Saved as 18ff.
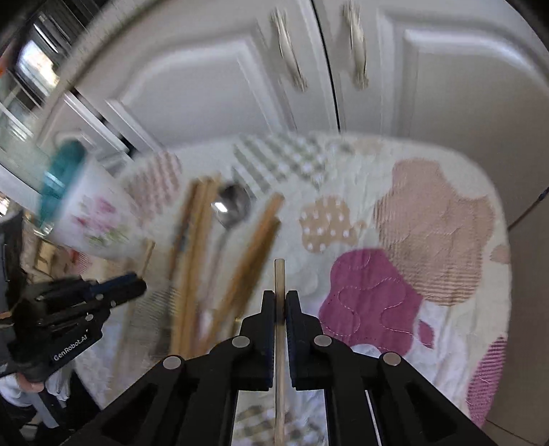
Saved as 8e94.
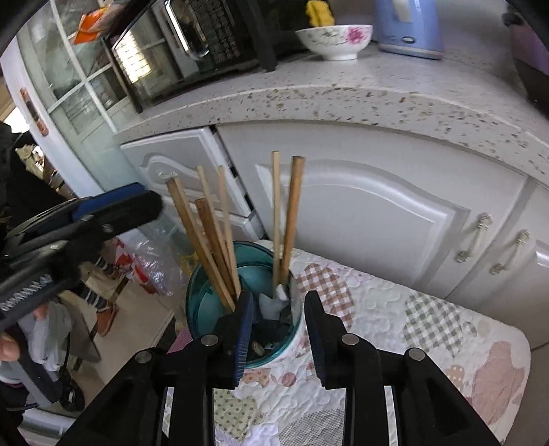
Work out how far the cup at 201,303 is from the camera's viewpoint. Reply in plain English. I'd estimate 225 millimeters.
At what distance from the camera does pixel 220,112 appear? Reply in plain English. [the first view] It's roughly 303 millimeters from the lens.
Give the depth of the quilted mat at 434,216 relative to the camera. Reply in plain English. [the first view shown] Its depth is about 147 millimeters.
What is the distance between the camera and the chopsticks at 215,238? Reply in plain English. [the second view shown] Looks like 217 millimeters.
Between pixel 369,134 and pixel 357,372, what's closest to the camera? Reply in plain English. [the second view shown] Pixel 357,372, by the look of it.
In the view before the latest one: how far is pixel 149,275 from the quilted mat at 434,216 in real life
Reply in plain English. 279 millimeters or so.
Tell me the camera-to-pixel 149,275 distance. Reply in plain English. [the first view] Approximately 207 millimeters.
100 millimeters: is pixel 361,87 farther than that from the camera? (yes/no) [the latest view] yes
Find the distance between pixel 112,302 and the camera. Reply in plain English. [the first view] About 139 millimeters.
